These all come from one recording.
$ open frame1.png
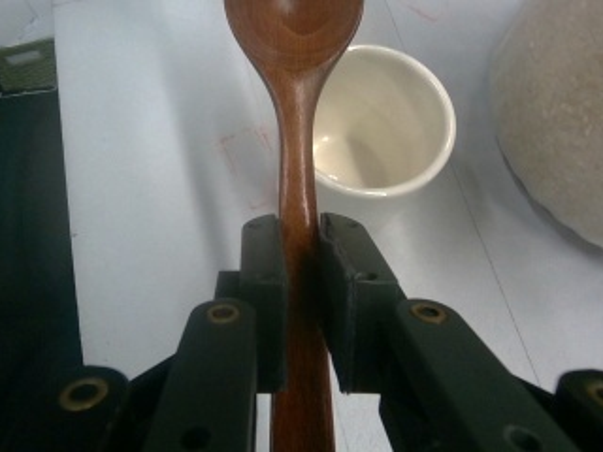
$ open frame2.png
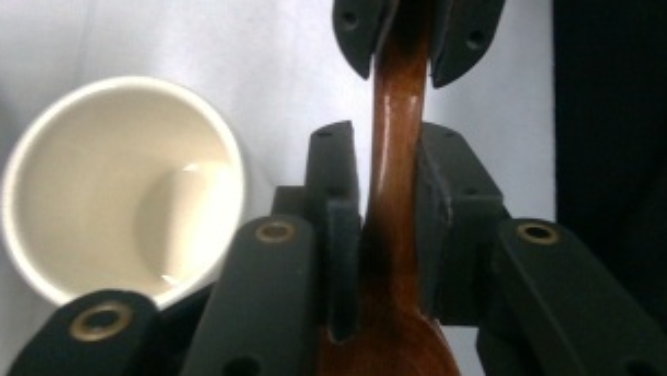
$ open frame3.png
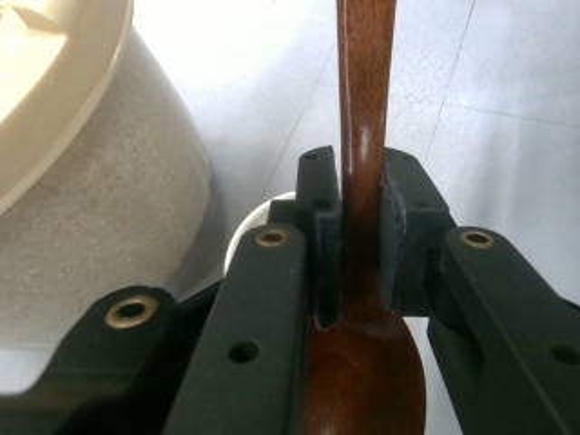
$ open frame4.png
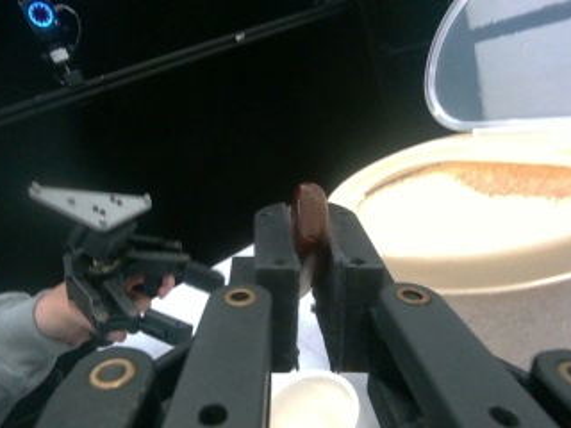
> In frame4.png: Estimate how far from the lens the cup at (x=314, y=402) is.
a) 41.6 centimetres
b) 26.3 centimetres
b)
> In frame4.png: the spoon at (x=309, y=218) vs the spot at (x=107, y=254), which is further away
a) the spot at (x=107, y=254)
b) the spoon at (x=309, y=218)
a)
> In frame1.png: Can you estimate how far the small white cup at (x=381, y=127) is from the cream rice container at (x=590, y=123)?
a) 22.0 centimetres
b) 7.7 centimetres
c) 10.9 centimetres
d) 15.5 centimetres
b)
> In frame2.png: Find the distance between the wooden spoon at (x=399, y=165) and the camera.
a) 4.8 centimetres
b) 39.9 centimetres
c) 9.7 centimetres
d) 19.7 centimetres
c)
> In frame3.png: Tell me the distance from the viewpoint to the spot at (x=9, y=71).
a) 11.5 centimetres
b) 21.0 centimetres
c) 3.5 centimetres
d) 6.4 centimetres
a)
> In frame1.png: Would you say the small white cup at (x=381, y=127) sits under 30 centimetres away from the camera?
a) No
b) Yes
b)
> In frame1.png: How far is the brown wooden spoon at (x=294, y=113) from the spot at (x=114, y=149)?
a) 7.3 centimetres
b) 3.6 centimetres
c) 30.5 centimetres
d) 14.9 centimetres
d)
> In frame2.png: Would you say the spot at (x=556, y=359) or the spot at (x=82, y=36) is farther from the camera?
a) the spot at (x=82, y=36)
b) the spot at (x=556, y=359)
a)
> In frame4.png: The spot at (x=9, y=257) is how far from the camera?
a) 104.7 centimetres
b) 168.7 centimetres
a)
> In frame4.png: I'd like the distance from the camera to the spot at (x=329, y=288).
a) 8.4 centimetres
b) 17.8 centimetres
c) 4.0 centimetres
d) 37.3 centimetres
a)
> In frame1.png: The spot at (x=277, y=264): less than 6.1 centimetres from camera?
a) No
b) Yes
a)
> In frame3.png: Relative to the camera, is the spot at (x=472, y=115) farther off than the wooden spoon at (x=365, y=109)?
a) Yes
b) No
a)
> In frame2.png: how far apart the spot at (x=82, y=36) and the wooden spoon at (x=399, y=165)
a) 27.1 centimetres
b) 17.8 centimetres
b)
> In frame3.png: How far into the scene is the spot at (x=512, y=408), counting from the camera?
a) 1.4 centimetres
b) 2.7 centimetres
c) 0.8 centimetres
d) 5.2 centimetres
d)
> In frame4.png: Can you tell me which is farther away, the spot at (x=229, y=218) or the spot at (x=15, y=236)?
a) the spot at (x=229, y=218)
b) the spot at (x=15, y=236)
a)
